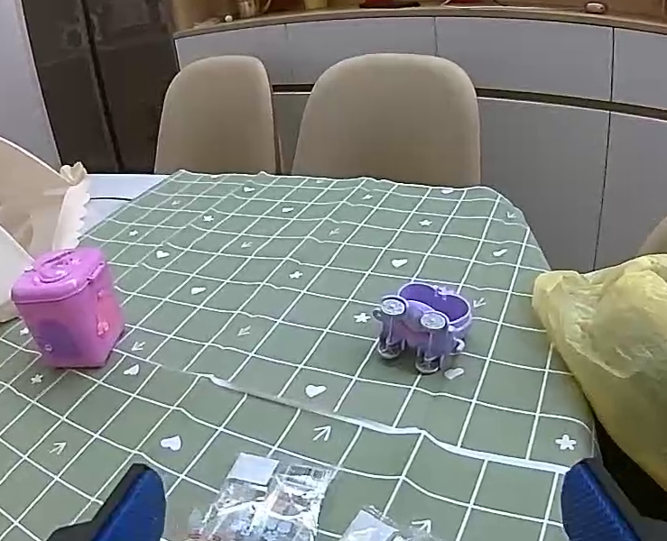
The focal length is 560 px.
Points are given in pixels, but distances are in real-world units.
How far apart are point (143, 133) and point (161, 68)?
0.886 feet

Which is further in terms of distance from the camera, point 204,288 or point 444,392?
point 204,288

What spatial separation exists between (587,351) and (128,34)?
70.85 inches

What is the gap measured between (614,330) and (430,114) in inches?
30.81

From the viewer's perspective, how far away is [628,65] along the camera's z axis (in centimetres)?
105.2

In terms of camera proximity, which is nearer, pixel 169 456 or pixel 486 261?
pixel 169 456

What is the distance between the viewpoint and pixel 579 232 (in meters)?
1.301

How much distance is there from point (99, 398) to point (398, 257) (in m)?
0.332

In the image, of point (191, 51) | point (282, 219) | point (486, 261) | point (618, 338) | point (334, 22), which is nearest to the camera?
point (618, 338)

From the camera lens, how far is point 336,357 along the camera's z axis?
45.6 cm

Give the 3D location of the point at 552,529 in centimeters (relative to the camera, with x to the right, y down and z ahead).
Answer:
(13.1, 15.3, 28.7)

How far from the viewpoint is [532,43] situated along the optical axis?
1.139m

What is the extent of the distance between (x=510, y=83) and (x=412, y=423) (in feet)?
3.478

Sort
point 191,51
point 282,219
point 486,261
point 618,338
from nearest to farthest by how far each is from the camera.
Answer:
point 618,338, point 486,261, point 282,219, point 191,51

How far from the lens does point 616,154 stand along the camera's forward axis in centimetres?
116.2

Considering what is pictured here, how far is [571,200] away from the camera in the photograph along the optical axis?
1.271m

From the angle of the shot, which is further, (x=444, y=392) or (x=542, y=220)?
(x=542, y=220)

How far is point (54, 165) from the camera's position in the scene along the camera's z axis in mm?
2154

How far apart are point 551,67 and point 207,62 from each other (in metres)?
0.864

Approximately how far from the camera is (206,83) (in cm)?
138.7

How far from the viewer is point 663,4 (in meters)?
1.134

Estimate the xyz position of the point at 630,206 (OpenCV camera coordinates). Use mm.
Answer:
(710, -168, 1199)

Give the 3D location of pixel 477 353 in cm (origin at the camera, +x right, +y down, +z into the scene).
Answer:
(11.8, 6.7, 43.9)
